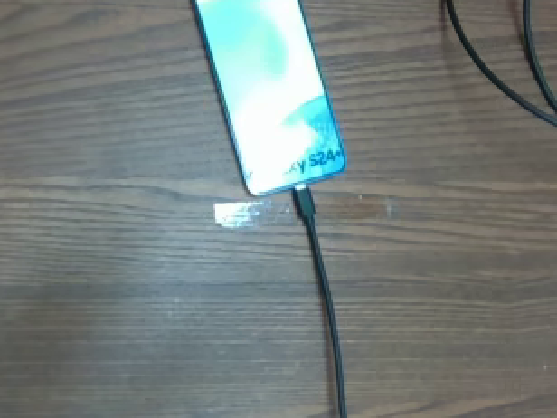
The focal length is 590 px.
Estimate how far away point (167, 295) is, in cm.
40.8
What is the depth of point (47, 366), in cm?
39.6
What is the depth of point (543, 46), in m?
0.455
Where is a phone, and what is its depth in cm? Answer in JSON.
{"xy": [252, 24], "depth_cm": 41.4}
